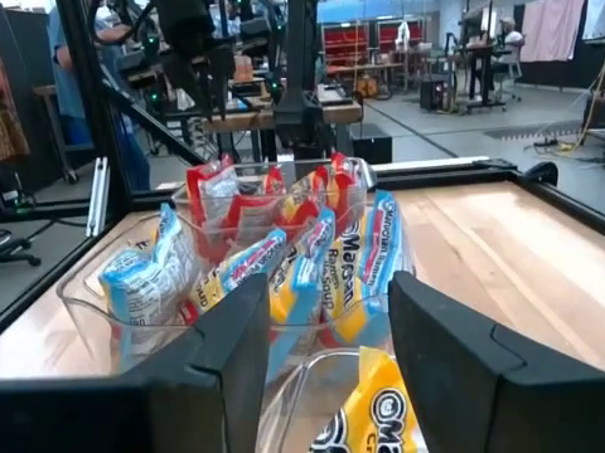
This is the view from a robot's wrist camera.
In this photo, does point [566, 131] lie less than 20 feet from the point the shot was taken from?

Yep

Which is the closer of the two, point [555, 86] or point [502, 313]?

Looking at point [555, 86] and point [502, 313], the camera sits closer to point [502, 313].

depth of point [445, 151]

From the viewpoint of this photo, point [445, 151] is 11 feet away.

